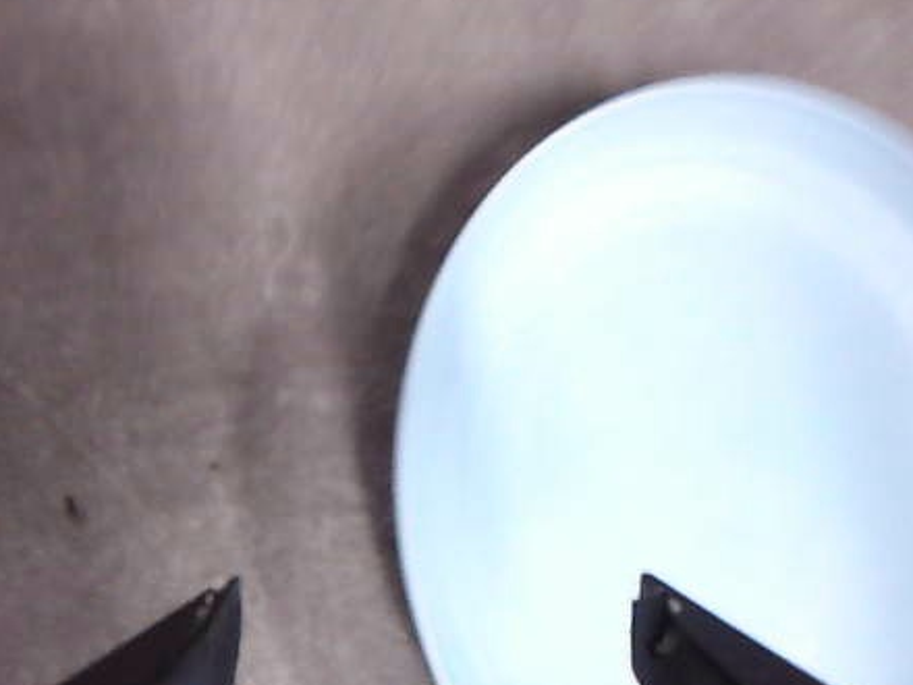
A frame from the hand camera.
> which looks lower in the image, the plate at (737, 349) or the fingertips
the fingertips
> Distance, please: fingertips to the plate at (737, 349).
~14.6cm
